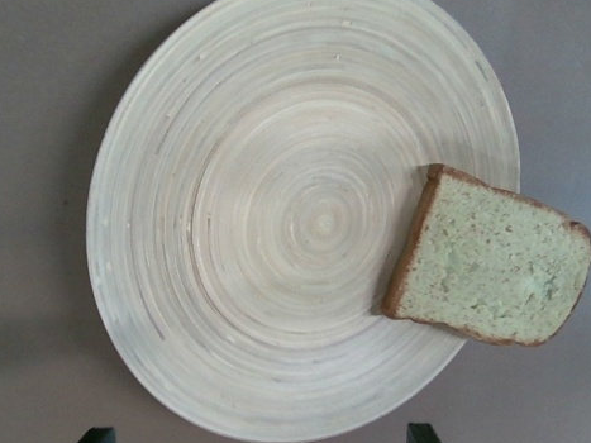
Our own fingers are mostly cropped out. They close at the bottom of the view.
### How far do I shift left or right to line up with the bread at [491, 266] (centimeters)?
Right by 15.4 cm.

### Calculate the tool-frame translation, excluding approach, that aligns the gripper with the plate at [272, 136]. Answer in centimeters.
Left by 0.4 cm and up by 12.1 cm.

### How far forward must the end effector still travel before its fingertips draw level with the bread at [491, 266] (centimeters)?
19.9 cm.

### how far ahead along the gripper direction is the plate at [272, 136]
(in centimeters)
15.6 cm.

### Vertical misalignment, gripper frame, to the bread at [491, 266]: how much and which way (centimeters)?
Up by 3.3 cm.

